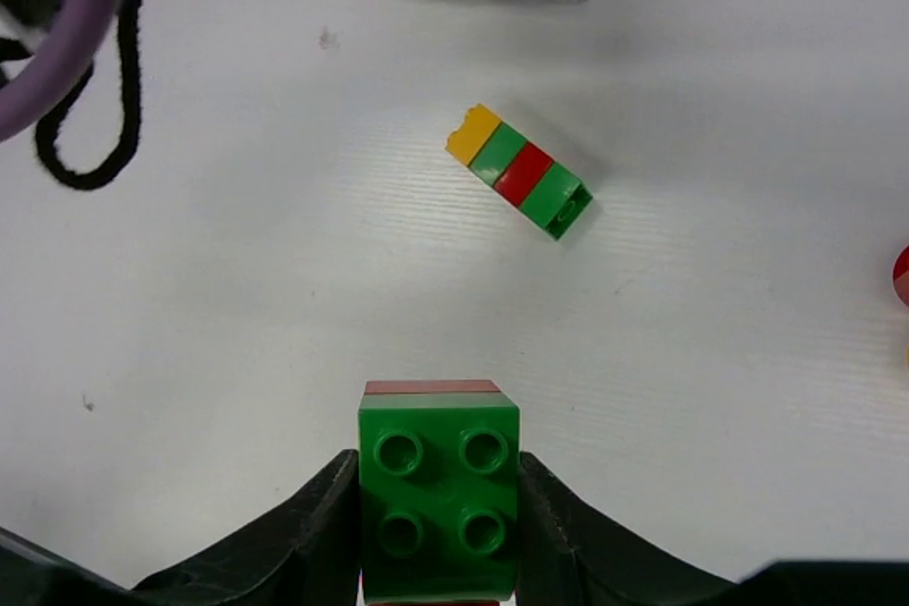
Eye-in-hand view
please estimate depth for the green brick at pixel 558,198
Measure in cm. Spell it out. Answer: Thirty-two centimetres
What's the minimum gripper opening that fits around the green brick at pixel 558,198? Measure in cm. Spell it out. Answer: Three centimetres
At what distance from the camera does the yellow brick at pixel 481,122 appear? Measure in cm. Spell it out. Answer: Thirty-five centimetres
